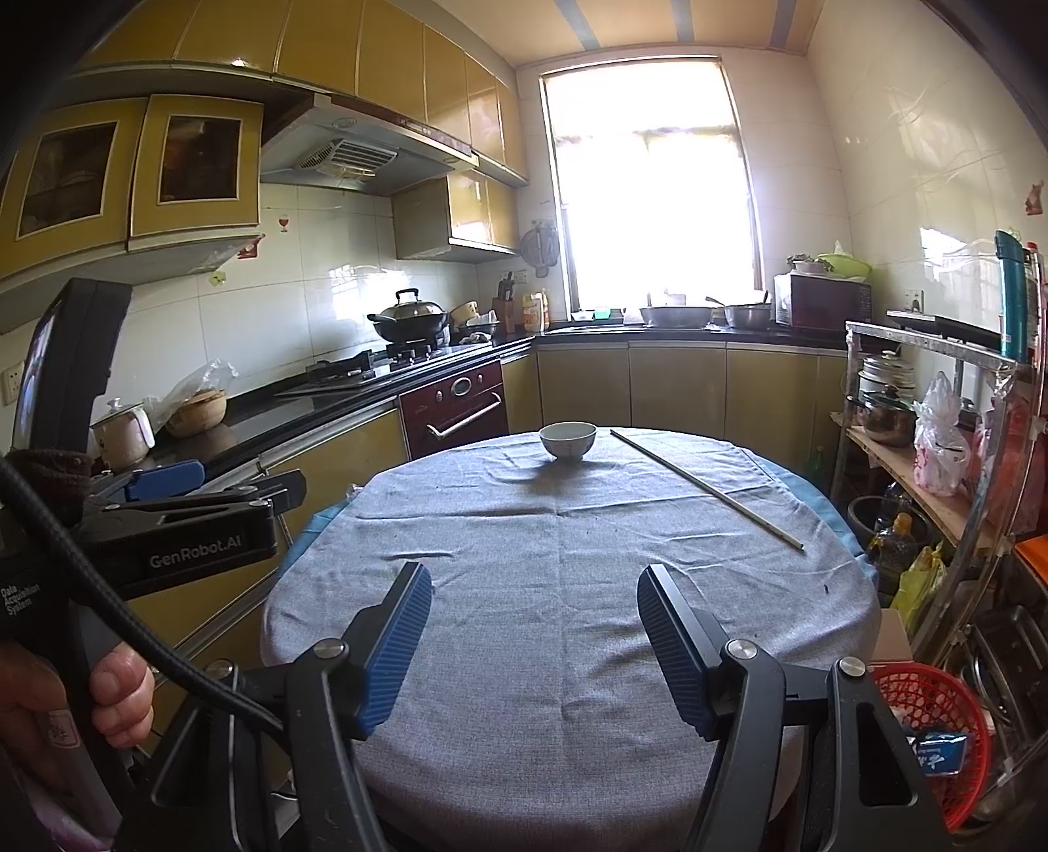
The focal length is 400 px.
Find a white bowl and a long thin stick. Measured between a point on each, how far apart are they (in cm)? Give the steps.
White bowl: pixel (568, 440), depth ≈ 74.9 cm
Long thin stick: pixel (707, 488), depth ≈ 61.9 cm
Gap across the image ≈ 23.6 cm
Depth gap = 74.9 - 61.9 = 13.0 cm
Total distance = √(gap across the image² + depth gap²) = √(23.6² + 13.0²) = 26.9 cm
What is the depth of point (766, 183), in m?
1.516
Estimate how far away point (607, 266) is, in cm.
211.6
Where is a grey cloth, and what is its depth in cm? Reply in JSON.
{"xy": [557, 590], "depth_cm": 44.3}
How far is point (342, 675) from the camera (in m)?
0.073
